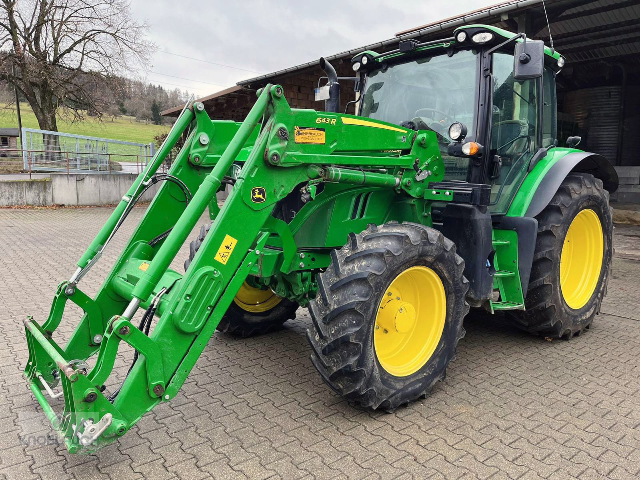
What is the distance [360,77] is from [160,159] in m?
2.12

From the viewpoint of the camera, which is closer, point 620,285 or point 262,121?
point 262,121

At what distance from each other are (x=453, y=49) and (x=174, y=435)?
10.9 ft

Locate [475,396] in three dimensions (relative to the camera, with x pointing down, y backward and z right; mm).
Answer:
(1048, -3402, 1040)

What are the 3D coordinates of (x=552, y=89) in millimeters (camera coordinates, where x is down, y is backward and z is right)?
(-1373, -4609, 2112)

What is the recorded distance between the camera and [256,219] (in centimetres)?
279

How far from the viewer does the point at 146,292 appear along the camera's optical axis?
2561mm

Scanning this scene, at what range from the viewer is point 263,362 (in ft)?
13.0

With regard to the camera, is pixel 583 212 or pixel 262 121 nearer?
pixel 262 121

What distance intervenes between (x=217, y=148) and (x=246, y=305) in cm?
146

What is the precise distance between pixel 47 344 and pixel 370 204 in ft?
7.21

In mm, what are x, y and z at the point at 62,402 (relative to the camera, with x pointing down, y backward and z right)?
(1007, -3139, -1596)

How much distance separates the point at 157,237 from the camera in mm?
3459

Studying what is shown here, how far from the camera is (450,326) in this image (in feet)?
11.1

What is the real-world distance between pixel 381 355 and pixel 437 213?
131 cm

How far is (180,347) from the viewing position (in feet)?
8.43

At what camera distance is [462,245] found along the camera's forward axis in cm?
379

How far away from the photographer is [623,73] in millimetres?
14172

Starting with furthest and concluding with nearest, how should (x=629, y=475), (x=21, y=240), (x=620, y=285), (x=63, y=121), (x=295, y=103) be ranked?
(x=63, y=121)
(x=295, y=103)
(x=21, y=240)
(x=620, y=285)
(x=629, y=475)

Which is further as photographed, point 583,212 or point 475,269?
point 583,212

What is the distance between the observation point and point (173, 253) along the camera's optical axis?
2639mm

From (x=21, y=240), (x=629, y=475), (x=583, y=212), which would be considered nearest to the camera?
(x=629, y=475)

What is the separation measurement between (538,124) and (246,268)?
9.79ft
